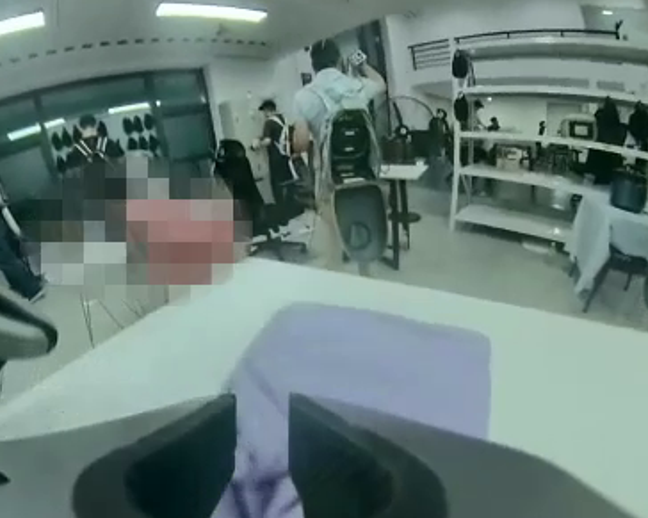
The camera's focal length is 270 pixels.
Depth to point (24, 198), please. Answer in a sentence.

Its depth is about 7.1 feet.

What is the depth value of point (43, 123)? Answer in a sentence.

The depth is 7.1 feet.

What's the z-distance of point (428, 218) from the camera? Answer in a sentence.

I'd say 10.9 feet.

Checking: how far is point (396, 264) from my camera right now? Tell me briefly.

Approximately 7.0 feet.

Need depth of point (410, 56) from the camera. Answer in a sentence.

The camera is 24.4 feet from point (410, 56).

Quick one: point (381, 54) nearer the lens than point (187, 86)? (yes/no)

No

